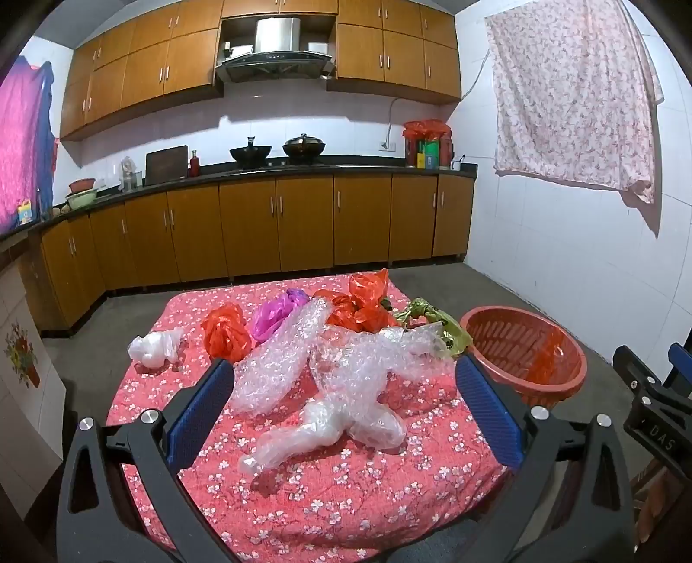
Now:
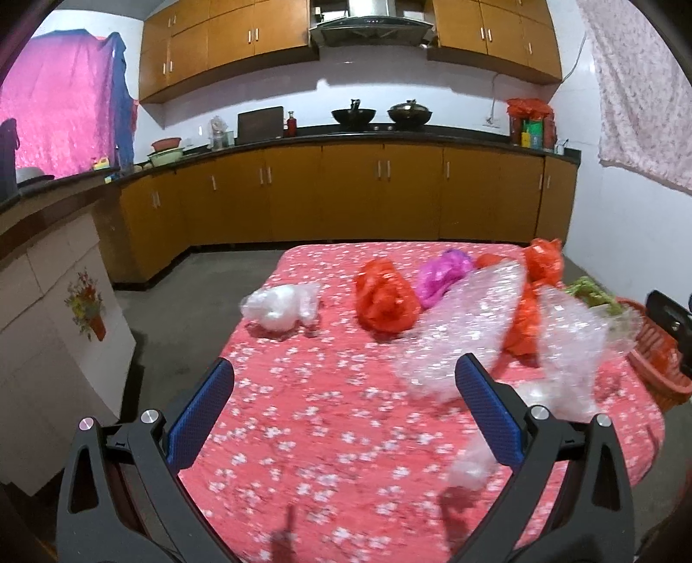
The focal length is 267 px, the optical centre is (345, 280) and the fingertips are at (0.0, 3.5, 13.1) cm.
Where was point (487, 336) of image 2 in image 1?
[283, 365]
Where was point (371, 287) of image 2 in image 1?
[209, 331]
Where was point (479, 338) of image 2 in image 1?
[277, 367]
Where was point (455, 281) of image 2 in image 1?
[285, 317]
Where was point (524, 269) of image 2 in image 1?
[335, 304]
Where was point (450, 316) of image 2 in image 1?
[265, 349]
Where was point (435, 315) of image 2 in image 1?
[261, 348]
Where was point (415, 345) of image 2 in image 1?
[238, 373]
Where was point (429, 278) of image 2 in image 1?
[262, 318]
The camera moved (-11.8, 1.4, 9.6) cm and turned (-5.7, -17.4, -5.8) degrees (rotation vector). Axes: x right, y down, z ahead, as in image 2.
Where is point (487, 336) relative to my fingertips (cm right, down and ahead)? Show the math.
In image 1: (283, 365)
Lens distortion: too large to triangulate
Depth ≈ 21.9 cm
Right of the camera ≈ 13.3 cm
Down from the camera ≈ 5.3 cm
From the fingertips = (right, down, depth) − fingertips = (13.3, 5.3, 21.9) − (0.0, 3.5, 13.1) = (13.3, 1.8, 8.8) cm
Between the fingers? no
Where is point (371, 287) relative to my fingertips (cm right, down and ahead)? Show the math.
In image 1: (209, 331)
Lens distortion: too large to triangulate
Depth ≈ 30.0 cm
Right of the camera = (x − centre x) × depth / focal length = (371 − 345) × 30.0 / 267 = 2.9 cm
Down from the camera = (y − centre y) × depth / focal length = (287 − 280) × 30.0 / 267 = 0.8 cm
From the fingertips = (right, down, depth) − fingertips = (2.9, 0.8, 30.0) − (0.0, 3.5, 13.1) = (2.9, -2.7, 16.9) cm
Between the fingers? no
